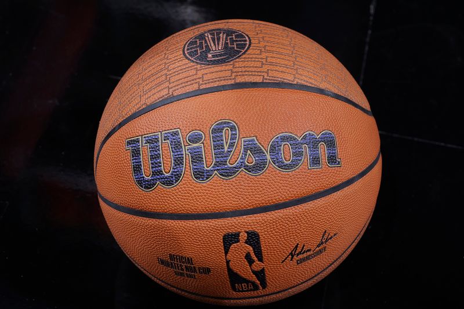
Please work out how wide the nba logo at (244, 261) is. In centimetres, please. 3.0 centimeters
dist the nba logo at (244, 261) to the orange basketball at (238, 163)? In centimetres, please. 8.4 centimeters
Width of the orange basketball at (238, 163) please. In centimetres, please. 24.1 centimeters
